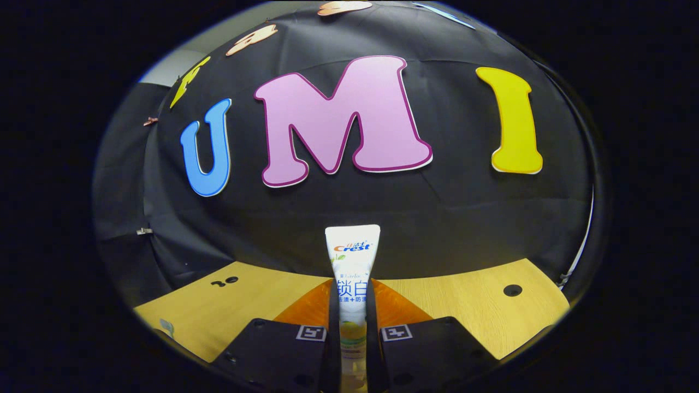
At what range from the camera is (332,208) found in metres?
0.372

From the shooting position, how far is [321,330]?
0.202 feet

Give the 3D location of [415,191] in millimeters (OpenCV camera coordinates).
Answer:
(127, -22, 326)

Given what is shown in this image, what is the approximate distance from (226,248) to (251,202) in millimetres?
349

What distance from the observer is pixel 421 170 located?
310 millimetres

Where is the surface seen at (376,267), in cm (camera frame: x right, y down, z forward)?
(6.7, 18.9, 41.4)

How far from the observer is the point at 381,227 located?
367 millimetres

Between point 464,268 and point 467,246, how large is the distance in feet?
0.269

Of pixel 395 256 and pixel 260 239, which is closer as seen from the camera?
pixel 395 256

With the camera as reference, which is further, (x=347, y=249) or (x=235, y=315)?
(x=235, y=315)

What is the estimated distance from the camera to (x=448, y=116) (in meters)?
0.265

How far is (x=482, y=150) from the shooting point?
270 mm

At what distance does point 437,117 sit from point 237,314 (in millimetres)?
693

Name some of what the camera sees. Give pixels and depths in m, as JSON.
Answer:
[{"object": "toothpaste", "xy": [352, 262], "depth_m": 0.130}]

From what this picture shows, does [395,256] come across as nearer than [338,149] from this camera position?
No

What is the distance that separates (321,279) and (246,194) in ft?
1.137

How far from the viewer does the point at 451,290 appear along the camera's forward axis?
1.028ft

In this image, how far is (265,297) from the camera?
383 mm
